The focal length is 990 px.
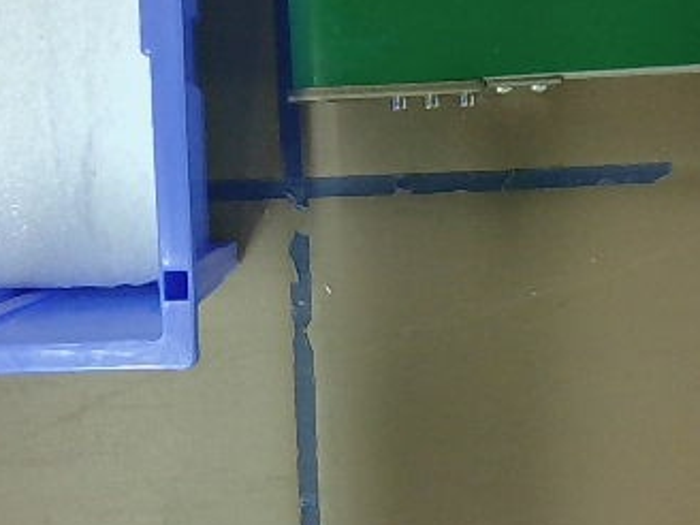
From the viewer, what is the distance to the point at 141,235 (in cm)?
45.0

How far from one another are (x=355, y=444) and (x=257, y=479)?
0.051 m

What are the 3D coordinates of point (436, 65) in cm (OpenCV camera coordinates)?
(3.5, -8.1, 40.4)

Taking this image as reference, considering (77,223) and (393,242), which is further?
(393,242)

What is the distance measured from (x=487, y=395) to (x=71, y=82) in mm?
246

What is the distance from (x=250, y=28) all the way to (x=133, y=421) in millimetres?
199

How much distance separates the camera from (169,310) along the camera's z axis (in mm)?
345

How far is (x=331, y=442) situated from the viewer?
49.1cm

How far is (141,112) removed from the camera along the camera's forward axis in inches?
17.50

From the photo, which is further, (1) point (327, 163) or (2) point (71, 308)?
(1) point (327, 163)

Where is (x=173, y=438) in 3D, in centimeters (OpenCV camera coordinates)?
(-8.6, 8.7, 49.0)

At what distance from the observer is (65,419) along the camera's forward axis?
0.488m

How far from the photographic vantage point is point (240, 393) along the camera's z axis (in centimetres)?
48.8

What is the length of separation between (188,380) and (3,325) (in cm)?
12.2

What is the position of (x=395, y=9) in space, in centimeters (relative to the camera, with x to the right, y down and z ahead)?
(1.9, -10.3, 40.2)

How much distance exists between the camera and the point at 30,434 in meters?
0.489

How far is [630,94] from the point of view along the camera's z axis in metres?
0.477

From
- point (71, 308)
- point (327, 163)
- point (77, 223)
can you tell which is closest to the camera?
point (71, 308)

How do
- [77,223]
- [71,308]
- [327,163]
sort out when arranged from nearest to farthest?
[71,308] < [77,223] < [327,163]

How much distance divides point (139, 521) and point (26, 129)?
198 mm

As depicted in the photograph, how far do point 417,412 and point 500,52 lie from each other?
185 millimetres

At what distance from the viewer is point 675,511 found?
0.496 metres

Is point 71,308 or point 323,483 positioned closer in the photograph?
point 71,308
